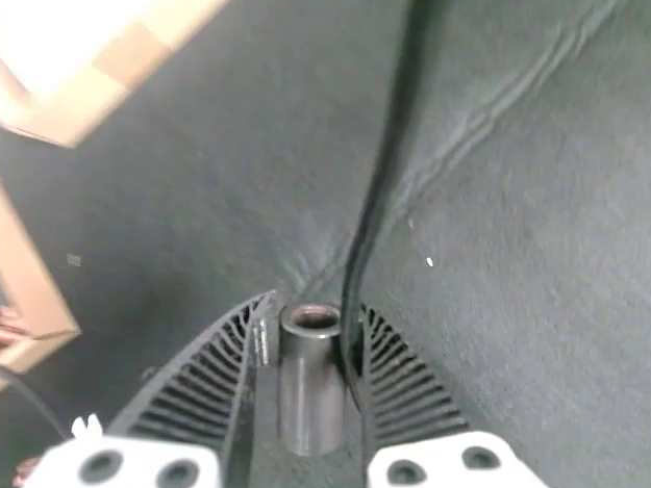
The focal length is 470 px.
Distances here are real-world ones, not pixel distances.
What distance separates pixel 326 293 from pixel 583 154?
0.561 feet

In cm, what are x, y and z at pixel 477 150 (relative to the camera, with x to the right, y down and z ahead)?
(9.0, -5.6, 27.6)

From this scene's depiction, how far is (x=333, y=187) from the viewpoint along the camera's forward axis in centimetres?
29.7

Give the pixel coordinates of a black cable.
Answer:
[393,169]

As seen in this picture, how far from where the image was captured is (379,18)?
288mm

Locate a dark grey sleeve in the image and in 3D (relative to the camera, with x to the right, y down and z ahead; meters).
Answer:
[309,383], at (-0.004, 0.035, 0.119)

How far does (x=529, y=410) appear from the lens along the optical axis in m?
0.272

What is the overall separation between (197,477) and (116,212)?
295mm

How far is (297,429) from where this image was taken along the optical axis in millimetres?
125

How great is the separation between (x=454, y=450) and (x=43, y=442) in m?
0.372

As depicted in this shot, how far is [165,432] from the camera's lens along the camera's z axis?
0.082 m

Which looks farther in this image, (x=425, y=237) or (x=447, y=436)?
(x=425, y=237)

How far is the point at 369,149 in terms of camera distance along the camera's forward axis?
291 mm

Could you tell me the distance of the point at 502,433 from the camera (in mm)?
275

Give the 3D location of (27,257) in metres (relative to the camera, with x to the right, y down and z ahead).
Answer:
(-0.207, 0.009, 0.333)

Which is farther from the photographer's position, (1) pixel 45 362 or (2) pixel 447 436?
(1) pixel 45 362

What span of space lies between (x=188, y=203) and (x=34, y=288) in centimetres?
11.9

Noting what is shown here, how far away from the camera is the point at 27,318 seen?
308 millimetres

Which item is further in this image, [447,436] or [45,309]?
[45,309]
